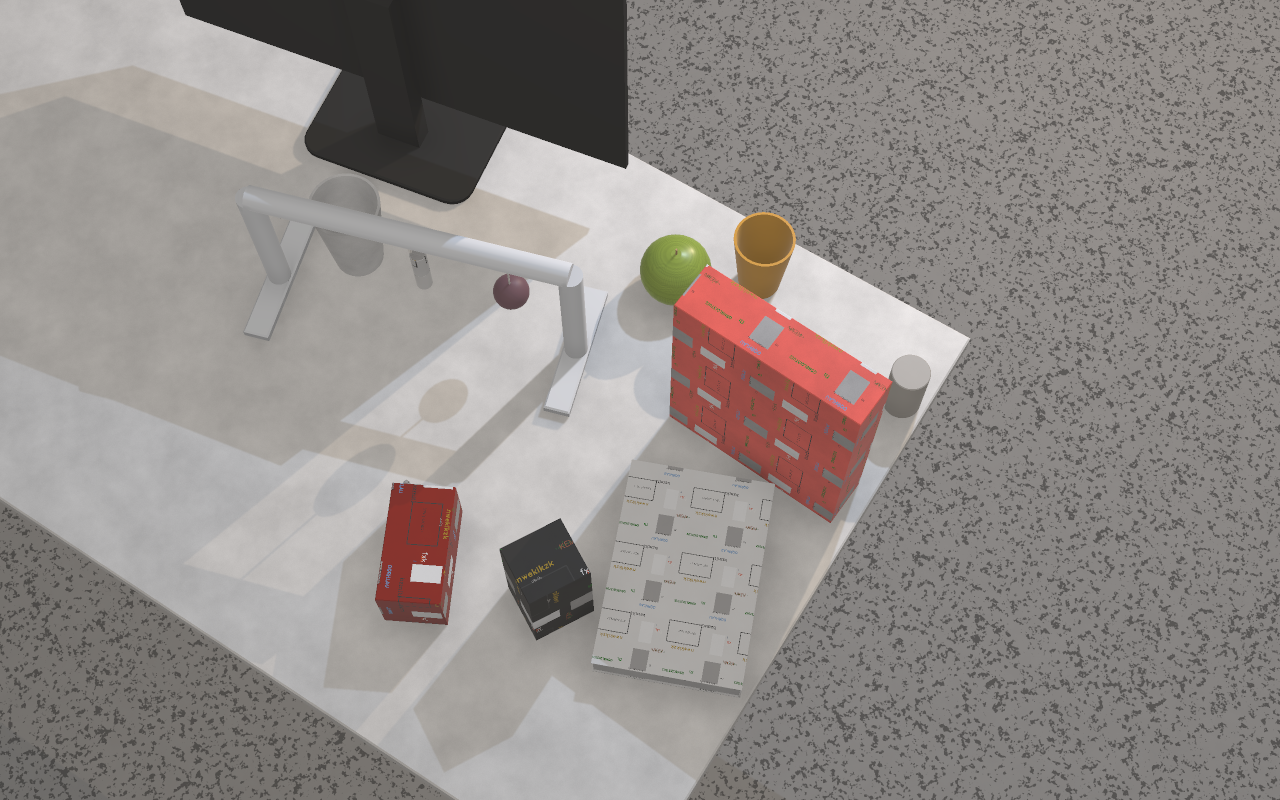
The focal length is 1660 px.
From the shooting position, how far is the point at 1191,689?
245.2 cm

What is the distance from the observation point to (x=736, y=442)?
1.793 meters

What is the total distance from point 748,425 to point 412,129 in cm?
56.3

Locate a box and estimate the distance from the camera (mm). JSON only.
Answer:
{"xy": [548, 579], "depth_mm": 1646}

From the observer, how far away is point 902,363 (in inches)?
70.86

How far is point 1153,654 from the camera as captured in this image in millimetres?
2474

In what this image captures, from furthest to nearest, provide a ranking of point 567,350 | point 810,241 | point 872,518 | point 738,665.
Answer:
point 810,241 > point 872,518 > point 567,350 > point 738,665

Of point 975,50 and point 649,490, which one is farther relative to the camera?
point 975,50

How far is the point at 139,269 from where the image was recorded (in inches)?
76.19

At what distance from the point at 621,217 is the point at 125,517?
659 mm

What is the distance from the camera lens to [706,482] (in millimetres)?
1792

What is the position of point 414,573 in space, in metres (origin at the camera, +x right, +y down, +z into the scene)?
(-0.232, 0.179, 1.707)

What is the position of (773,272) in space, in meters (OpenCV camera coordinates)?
(0.149, -0.142, 1.846)

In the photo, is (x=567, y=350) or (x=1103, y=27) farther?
(x=1103, y=27)

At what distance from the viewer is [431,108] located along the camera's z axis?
2.014 metres

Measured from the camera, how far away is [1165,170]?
2.818 meters

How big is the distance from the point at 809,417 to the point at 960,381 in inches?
43.17

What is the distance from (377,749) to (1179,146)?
1.822 metres
